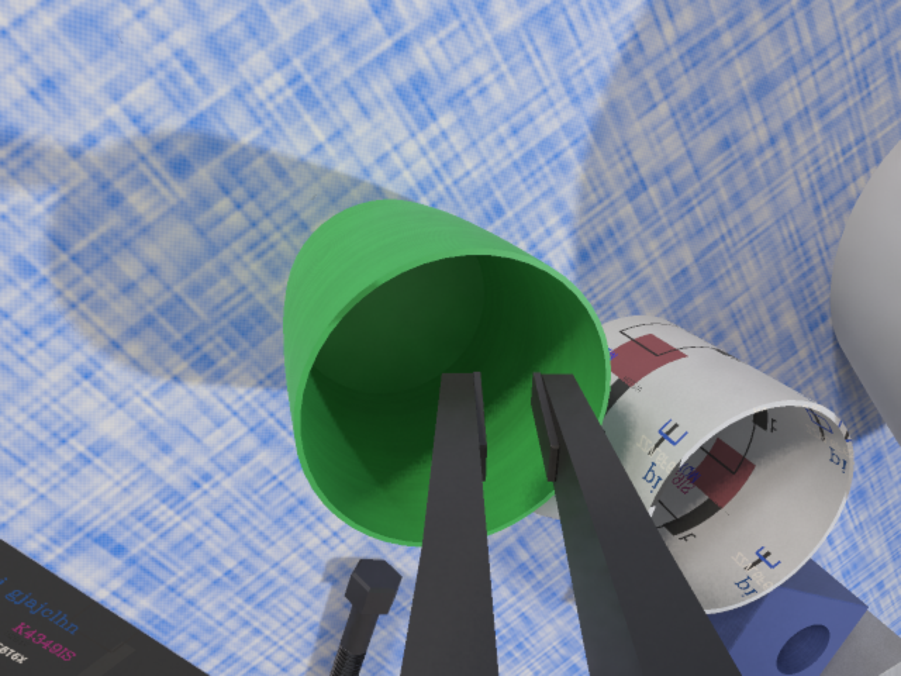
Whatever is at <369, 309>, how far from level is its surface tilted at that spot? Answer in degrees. 0°
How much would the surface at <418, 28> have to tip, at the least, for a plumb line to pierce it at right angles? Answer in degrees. 0°
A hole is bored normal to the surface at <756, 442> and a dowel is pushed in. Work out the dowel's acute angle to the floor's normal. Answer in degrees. 90°
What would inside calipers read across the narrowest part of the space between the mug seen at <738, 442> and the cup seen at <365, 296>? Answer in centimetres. 1.4 centimeters
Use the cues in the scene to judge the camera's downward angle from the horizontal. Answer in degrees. 62°
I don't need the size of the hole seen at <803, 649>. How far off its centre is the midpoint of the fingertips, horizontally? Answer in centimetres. 24.7 centimeters
